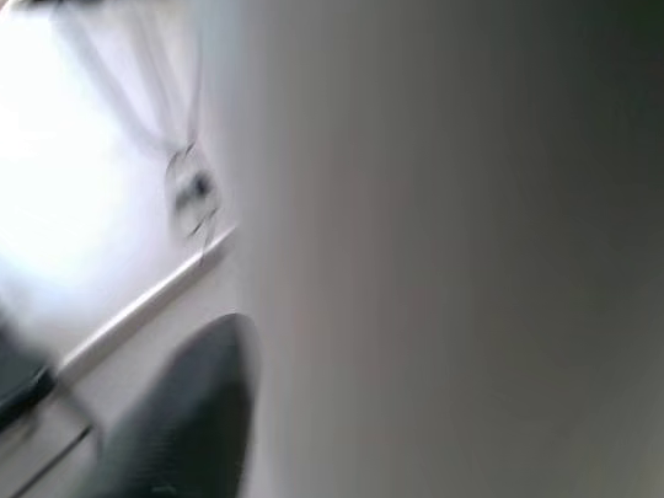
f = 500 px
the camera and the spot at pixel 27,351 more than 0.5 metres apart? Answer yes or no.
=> yes
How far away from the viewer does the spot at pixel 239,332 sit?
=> 0.092 metres or so.
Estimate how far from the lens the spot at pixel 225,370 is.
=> Roughly 0.081 metres from the viewpoint.
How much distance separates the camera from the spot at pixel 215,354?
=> It's 0.084 metres away.
